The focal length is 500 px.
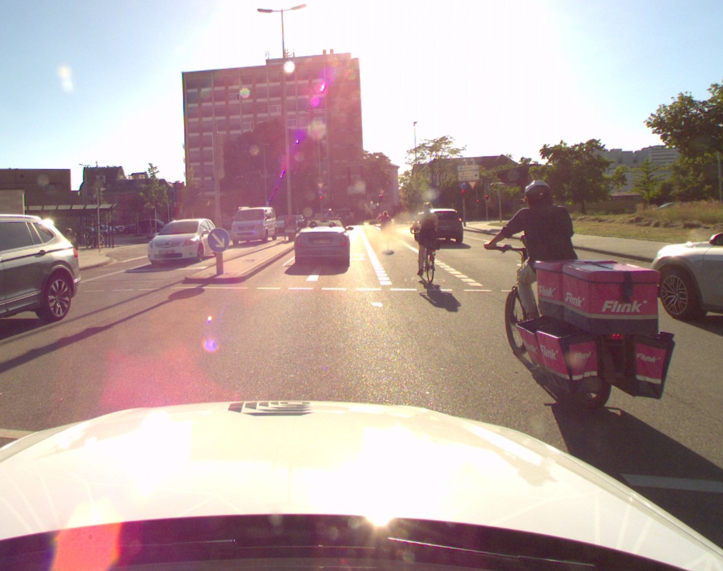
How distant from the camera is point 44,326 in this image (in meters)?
6.72

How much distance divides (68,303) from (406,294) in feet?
19.5

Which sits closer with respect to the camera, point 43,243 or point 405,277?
point 43,243

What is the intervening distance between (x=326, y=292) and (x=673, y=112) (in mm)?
44019

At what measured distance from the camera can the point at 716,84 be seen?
42464mm

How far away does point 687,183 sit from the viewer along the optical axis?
8563 centimetres

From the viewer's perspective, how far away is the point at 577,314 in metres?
4.11

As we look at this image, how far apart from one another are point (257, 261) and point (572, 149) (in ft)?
265

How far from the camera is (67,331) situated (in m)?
6.29

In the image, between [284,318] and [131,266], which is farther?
[131,266]

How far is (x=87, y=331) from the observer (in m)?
6.38

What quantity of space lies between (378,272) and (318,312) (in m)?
5.30

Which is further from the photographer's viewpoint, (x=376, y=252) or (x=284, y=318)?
(x=376, y=252)

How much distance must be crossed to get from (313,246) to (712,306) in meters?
9.03

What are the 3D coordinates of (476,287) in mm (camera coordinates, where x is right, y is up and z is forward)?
(2140, 15, 10749)

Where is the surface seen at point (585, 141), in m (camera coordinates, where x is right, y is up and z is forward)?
(33.86, 22.76, 84.78)

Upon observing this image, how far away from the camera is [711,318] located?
24.8ft

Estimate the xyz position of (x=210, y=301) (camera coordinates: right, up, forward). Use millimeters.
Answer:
(-2773, -303, 8753)

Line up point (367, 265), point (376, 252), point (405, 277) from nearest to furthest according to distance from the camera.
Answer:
1. point (405, 277)
2. point (367, 265)
3. point (376, 252)

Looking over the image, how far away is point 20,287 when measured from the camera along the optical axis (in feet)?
20.3

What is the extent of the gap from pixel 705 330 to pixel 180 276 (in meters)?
10.3

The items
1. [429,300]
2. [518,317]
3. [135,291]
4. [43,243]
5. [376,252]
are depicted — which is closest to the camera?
[518,317]

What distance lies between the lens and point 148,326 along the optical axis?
6733mm
